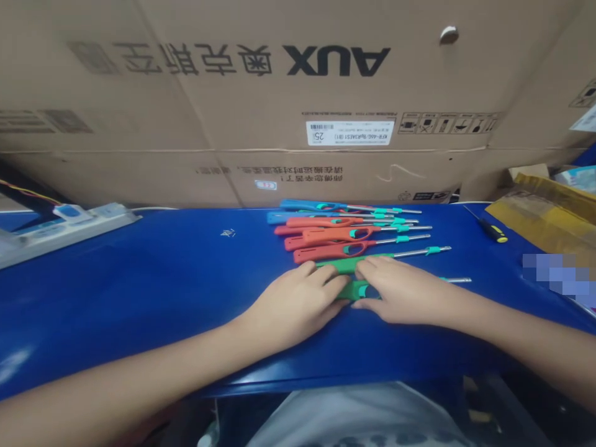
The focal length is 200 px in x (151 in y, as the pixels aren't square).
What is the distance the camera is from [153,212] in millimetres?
531

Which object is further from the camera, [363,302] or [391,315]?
[363,302]

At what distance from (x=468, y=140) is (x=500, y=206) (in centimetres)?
21.8

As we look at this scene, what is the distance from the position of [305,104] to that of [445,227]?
0.390 m

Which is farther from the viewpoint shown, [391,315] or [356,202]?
[356,202]

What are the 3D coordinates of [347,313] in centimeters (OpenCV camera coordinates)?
(6.6, 15.5, 25.2)

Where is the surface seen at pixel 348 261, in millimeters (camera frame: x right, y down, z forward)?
(86, 85, 322)

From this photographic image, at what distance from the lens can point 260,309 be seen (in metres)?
0.217

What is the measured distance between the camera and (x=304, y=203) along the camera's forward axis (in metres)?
0.452

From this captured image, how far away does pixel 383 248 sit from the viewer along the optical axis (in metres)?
0.340

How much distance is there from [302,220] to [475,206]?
17.18 inches

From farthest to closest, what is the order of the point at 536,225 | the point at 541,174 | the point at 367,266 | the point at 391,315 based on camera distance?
the point at 541,174 > the point at 536,225 > the point at 367,266 > the point at 391,315

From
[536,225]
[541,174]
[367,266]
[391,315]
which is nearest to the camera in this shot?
[391,315]

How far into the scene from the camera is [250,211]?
48.2 centimetres

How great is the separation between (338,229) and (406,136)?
24.8cm

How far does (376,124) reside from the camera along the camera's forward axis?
0.309 metres

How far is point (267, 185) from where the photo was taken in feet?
1.470

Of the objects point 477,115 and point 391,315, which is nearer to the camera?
point 391,315

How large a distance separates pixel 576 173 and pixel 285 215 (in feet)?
1.924

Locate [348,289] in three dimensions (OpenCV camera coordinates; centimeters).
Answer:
(7.1, 12.3, 27.2)

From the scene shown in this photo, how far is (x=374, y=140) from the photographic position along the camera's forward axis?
0.329m

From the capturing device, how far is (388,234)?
1.182ft

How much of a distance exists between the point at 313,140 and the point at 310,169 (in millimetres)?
71
